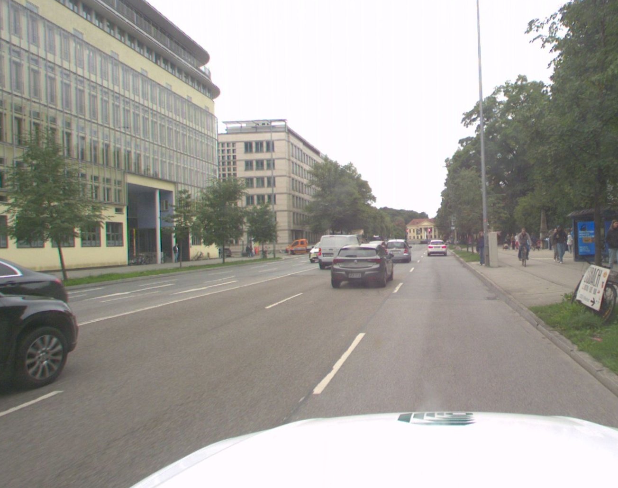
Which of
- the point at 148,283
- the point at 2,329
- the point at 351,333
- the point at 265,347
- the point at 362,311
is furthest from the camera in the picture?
the point at 148,283

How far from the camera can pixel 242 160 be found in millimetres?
85472

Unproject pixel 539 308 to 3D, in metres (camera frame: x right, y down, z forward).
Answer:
(4.47, 1.26, 8.21)

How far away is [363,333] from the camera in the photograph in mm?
7511

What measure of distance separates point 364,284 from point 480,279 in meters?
4.31

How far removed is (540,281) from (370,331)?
771cm

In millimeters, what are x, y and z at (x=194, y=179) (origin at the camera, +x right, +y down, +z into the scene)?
(-11398, -6820, 53589)

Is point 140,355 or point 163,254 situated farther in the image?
point 163,254

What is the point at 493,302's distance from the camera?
34.0 ft

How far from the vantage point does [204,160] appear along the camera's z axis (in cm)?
5578

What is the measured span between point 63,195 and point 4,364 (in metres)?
20.6

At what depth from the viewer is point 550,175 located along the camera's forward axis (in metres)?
7.10

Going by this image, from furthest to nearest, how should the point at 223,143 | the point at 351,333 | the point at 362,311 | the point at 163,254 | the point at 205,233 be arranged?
the point at 223,143 > the point at 163,254 > the point at 205,233 > the point at 362,311 > the point at 351,333

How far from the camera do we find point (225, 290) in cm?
1549

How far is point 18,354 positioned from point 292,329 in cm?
367

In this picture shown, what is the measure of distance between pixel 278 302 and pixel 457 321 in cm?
503

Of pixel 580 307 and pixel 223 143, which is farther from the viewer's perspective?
pixel 223 143

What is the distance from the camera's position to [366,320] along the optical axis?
339 inches

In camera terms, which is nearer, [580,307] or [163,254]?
[580,307]

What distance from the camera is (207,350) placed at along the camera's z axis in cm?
700

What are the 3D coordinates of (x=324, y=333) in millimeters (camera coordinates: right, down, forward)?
(308, 1442, 7726)

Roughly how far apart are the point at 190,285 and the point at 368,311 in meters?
10.8

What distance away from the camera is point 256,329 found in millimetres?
8428
